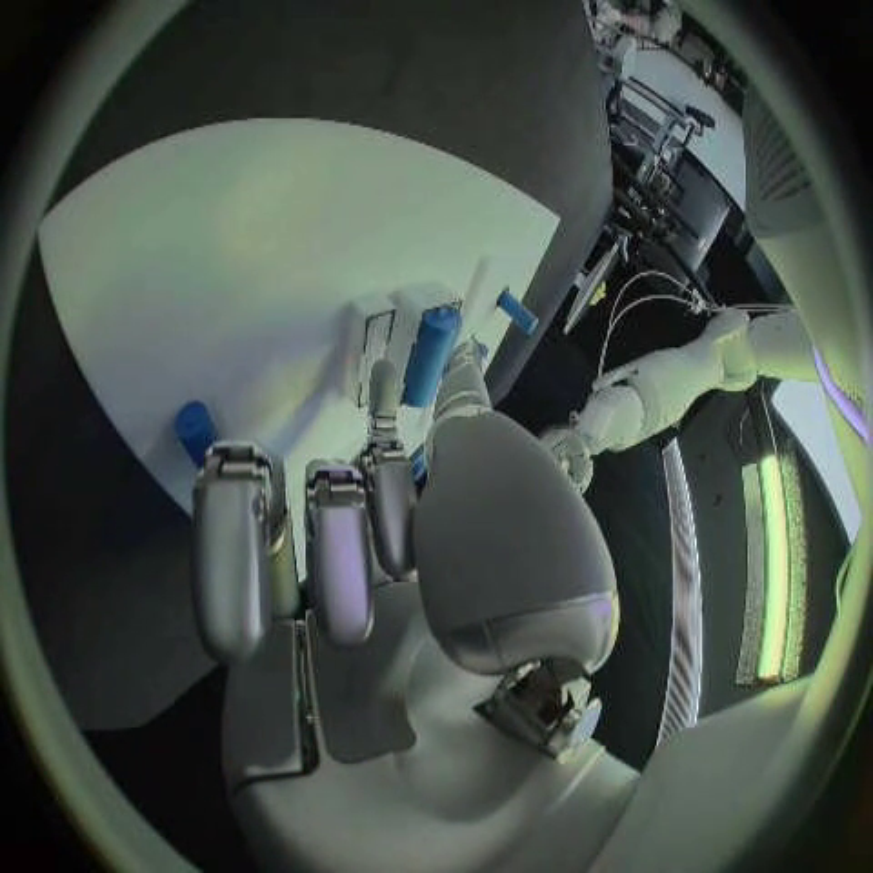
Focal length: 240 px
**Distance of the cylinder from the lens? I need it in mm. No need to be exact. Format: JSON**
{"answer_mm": 145}

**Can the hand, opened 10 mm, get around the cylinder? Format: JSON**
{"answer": false}

